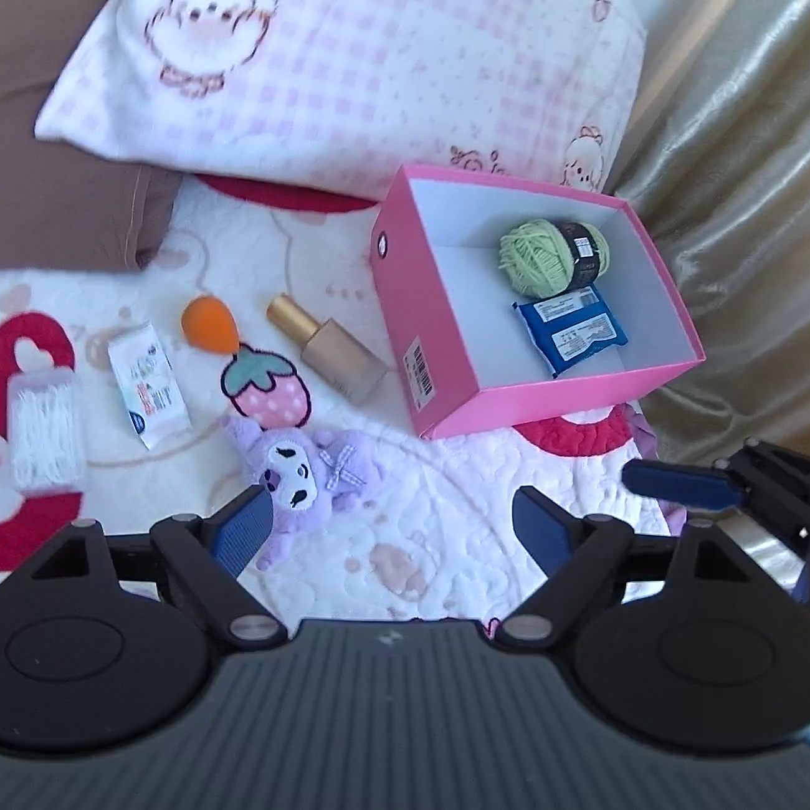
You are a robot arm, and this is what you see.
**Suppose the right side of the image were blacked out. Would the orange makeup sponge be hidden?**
No.

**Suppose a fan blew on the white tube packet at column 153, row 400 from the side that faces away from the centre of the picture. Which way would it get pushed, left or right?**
Right.

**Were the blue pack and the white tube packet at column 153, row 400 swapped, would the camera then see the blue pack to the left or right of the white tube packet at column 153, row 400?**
Left.

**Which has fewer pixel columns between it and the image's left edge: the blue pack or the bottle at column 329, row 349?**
The bottle.

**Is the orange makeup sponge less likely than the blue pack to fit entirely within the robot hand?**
No.

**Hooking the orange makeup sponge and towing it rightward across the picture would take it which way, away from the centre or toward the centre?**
Toward the centre.

